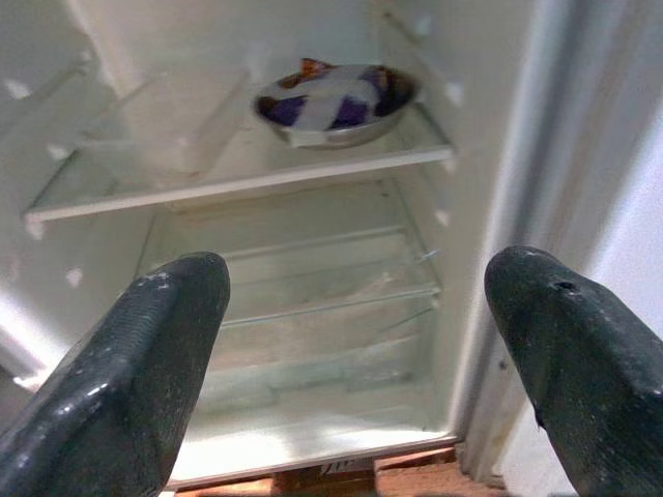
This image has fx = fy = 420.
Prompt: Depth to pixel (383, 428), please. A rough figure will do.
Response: approx. 60cm

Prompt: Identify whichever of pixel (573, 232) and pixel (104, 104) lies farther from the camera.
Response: pixel (104, 104)

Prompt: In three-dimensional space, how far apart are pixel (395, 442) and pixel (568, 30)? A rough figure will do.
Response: approx. 54cm

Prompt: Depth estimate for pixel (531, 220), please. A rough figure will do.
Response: approx. 29cm

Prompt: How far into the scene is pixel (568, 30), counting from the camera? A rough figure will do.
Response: approx. 21cm

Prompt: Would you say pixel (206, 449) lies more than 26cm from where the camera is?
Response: yes

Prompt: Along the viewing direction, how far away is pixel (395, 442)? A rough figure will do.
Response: approx. 59cm

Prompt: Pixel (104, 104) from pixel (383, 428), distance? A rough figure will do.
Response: approx. 57cm

